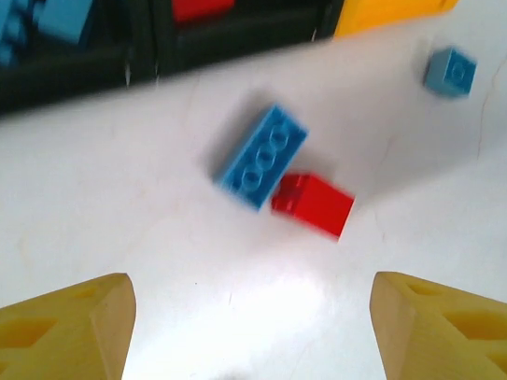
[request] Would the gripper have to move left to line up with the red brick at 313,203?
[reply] no
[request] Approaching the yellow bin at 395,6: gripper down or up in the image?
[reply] up
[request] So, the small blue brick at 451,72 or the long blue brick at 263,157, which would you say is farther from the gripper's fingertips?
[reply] the small blue brick
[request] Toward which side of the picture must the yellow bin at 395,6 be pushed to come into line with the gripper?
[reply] left
